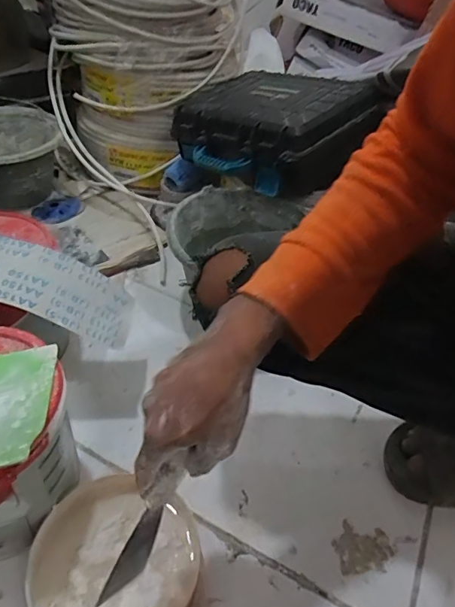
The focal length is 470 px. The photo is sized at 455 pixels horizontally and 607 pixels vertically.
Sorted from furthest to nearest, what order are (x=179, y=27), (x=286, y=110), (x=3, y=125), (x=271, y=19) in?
(x=271, y=19), (x=3, y=125), (x=179, y=27), (x=286, y=110)

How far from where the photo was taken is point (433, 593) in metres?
0.573

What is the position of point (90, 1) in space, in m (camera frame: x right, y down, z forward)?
(-0.257, -0.566, 0.838)

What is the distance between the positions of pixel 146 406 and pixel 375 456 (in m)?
0.416

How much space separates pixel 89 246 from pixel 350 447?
0.602 metres

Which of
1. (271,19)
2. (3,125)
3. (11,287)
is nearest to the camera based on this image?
(11,287)

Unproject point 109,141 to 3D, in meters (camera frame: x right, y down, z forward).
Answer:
(-0.257, -0.357, 1.004)

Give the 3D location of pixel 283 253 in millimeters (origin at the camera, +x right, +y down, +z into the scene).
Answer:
(46, -42, 381)

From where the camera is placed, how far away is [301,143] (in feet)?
2.411

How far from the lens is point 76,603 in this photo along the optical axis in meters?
0.524

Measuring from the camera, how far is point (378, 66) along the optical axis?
91.4 centimetres

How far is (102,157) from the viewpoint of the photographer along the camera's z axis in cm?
102.5

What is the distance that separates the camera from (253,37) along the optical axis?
46.80 inches

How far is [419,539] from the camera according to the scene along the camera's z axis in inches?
24.01

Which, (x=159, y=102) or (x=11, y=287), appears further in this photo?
(x=159, y=102)

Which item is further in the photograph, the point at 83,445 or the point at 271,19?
the point at 271,19

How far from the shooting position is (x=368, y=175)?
1.211 ft

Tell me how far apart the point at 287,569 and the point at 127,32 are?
90.3 cm

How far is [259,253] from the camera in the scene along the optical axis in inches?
17.59

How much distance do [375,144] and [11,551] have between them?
0.574 metres

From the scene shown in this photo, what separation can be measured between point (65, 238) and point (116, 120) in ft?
0.895

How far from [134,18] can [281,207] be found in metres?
0.457

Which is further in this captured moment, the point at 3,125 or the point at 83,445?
the point at 3,125
